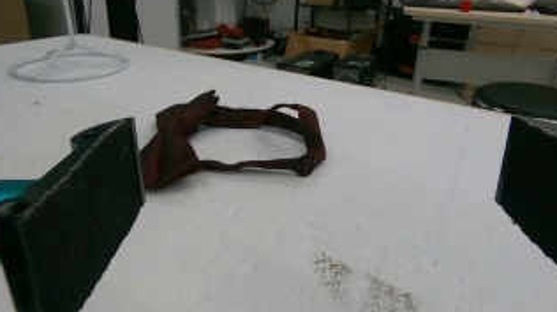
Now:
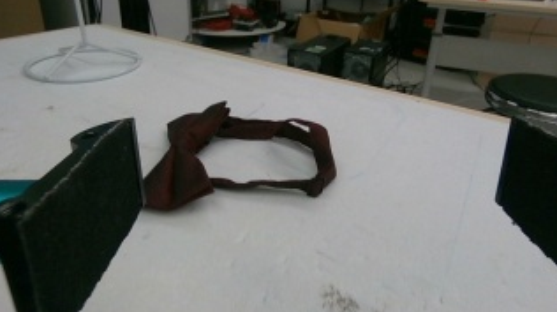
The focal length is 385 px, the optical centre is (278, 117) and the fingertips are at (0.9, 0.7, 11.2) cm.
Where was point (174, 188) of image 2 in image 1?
[162, 167]
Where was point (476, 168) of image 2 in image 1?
[465, 150]
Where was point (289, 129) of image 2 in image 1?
[278, 117]
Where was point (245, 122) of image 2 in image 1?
[234, 111]
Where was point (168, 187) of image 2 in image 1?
[156, 167]
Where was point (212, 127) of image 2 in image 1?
[200, 114]
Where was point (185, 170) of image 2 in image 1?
[174, 150]
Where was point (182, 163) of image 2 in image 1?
[170, 144]
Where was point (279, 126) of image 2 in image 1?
[267, 114]
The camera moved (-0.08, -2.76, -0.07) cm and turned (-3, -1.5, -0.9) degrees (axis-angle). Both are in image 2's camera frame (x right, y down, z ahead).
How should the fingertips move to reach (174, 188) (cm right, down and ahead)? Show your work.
In image 1: (162, 167)
Lens distortion: small
Corrected for the turn = (162, 167) rotated by (3, 1.5, 0.9) degrees = (173, 145)
Shift in y = 145 − 188 = -43 px
Pixels from centre = 145 − 117 = 28 px
Depth = (focal length × move down − pixels from centre × move ahead) ÷ shift = (385 × (-2.76) − 28 × (-0.07)) ÷ (-43) = (-1062.6 − (-1.96)) ÷ (-43) = -1060.64 ÷ (-43) = 24.7 cm
Right of the camera = (x − centre x) × depth ÷ focal length = (174 − 278) × 24.7 ÷ 385 = -6.7 cm
Down from the camera = (y − centre y) × depth ÷ focal length = (188 − 117) × 24.7 ÷ 385 = 4.6 cm
From the fingertips = (right, down, depth) − fingertips = (-6.7, 4.6, 24.7) − (0.9, 0.7, 11.2) = (-7.6, 3.9, 13.5) cm
Is that point where the fingertips would close? no
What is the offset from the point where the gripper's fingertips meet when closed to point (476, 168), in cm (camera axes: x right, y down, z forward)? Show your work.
In image 1: (465, 150)
Lens distortion: small
Corrected for the turn = (465, 150) rotated by (3, 1.5, 0.9) degrees = (477, 133)
Shift in y = 133 − 168 = -35 px
Pixels from centre = 133 − 117 = 16 px
Depth = (focal length × move down − pixels from centre × move ahead) ÷ shift = (385 × (-2.76) − 16 × (-0.07)) ÷ (-35) = (-1062.6 − (-1.12)) ÷ (-35) = -1061.48 ÷ (-35) = 30.3 cm
Right of the camera ≈ 15.8 cm
Down from the camera ≈ 4.1 cm
From the fingertips = (right, down, depth) − fingertips = (15.8, 4.1, 30.3) − (0.9, 0.7, 11.2) = (14.9, 3.4, 19.1) cm
Is that point where the fingertips would close? no
